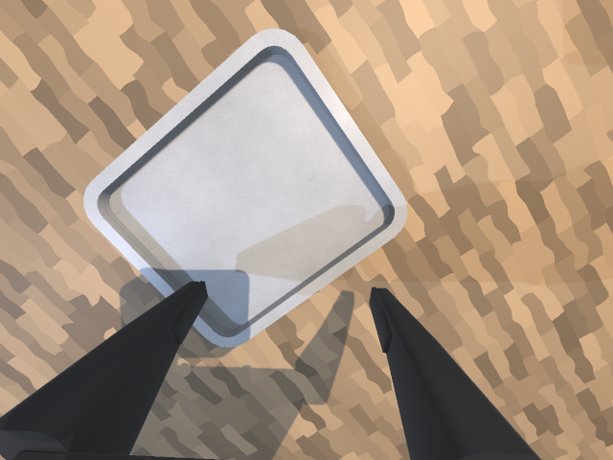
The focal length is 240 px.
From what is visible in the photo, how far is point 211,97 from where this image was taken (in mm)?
110

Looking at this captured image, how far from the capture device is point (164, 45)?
113 mm

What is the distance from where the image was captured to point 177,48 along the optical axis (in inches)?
4.47

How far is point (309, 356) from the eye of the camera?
15.2 cm

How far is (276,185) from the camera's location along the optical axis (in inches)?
4.94

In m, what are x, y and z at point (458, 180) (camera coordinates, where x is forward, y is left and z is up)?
(0.130, -0.081, 0.026)

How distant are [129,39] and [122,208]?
79mm

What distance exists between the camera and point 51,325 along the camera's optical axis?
144 mm

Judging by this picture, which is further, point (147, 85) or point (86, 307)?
point (86, 307)

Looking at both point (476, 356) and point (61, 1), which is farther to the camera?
point (476, 356)

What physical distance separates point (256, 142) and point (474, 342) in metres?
0.175

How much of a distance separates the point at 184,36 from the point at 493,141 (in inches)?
6.28

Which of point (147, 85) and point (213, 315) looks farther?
point (213, 315)

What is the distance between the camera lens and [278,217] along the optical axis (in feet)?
0.423

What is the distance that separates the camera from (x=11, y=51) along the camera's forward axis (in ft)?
0.369

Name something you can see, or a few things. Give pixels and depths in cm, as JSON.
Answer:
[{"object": "tray", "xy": [249, 191], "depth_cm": 12.6}]

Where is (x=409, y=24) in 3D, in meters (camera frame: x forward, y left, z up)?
(0.113, -0.048, 0.095)

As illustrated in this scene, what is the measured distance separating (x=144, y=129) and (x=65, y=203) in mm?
59
